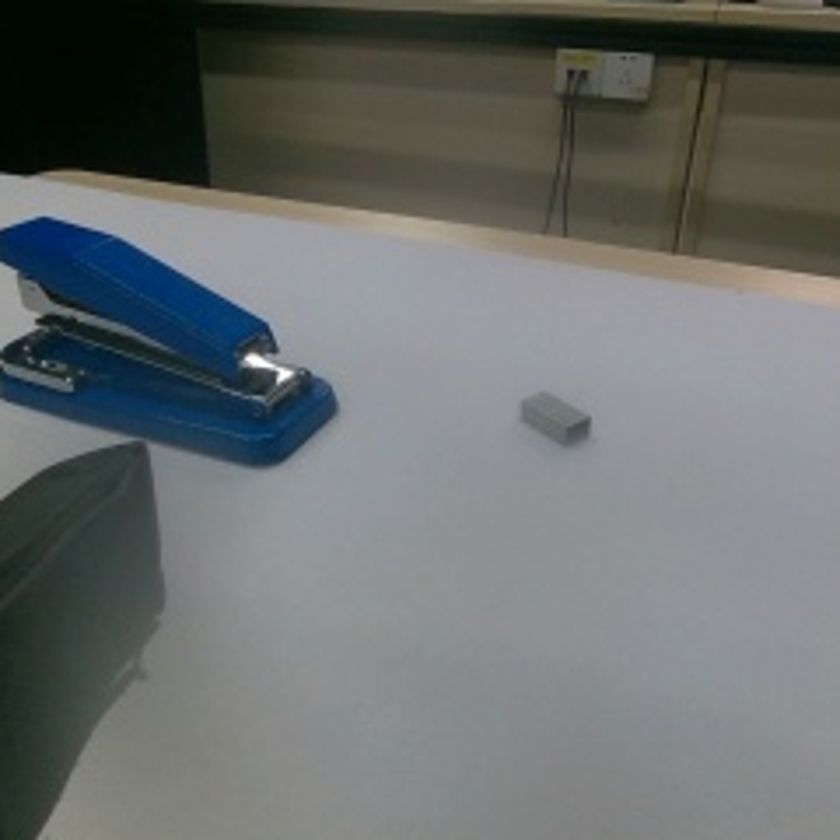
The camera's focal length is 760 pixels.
Moving the blue stapler which way, right or left, would make it less off-centre in the picture? Right.
From the viewpoint of someone looking out from the camera, is the blue stapler on their left or right? Left.
